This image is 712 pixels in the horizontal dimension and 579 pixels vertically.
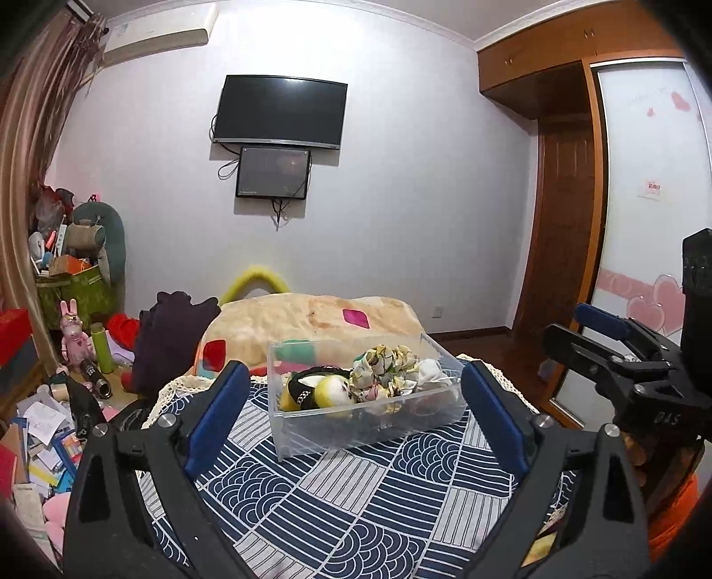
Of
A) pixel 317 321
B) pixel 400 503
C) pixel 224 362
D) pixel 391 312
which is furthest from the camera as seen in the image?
pixel 391 312

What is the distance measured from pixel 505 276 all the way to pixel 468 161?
41.27 inches

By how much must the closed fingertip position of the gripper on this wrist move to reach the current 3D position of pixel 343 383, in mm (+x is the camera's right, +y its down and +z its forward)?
(-14, 69, 155)

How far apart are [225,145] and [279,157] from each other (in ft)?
1.126

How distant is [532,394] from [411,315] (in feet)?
3.825

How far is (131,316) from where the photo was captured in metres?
1.333

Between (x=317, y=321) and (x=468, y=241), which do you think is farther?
(x=468, y=241)

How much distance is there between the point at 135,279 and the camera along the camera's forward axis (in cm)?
128.9

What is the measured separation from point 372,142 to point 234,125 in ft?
2.711

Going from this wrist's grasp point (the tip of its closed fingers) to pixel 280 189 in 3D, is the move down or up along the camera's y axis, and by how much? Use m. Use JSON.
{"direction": "up", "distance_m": 0.562}

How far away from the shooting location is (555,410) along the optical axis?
3.644 feet

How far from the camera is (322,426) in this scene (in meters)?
0.256

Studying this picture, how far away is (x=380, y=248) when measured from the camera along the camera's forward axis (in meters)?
1.724

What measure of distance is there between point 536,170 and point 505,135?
0.435 meters

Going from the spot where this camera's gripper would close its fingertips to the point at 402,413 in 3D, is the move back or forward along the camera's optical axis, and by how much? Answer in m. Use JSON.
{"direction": "forward", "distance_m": 0.153}

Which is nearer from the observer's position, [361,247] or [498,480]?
[498,480]

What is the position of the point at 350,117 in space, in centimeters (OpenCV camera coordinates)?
(-3.7, -102.4, 142.0)

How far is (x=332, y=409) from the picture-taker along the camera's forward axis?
0.255 metres

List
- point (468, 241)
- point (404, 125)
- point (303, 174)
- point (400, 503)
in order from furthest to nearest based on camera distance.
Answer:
1. point (468, 241)
2. point (404, 125)
3. point (303, 174)
4. point (400, 503)

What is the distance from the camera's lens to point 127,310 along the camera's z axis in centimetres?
131.2

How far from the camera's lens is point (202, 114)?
3.787 feet

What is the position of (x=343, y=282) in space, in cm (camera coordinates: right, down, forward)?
(-8.3, -3.2, 171.6)

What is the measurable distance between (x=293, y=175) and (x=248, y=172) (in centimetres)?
24.9

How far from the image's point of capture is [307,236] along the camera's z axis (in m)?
1.567

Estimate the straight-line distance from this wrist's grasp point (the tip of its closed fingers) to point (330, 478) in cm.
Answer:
20.1

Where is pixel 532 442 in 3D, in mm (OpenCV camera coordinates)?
(56, 49, 63)

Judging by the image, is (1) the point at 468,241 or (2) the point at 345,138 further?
(1) the point at 468,241
